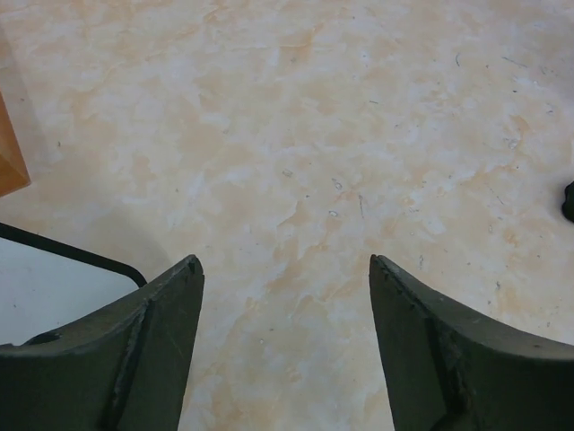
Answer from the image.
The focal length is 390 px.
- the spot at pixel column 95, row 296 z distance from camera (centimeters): 19
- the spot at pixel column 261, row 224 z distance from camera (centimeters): 27
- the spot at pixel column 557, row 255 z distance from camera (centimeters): 27
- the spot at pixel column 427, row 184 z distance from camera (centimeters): 30
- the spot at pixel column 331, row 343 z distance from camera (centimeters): 24
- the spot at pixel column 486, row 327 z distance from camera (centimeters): 8
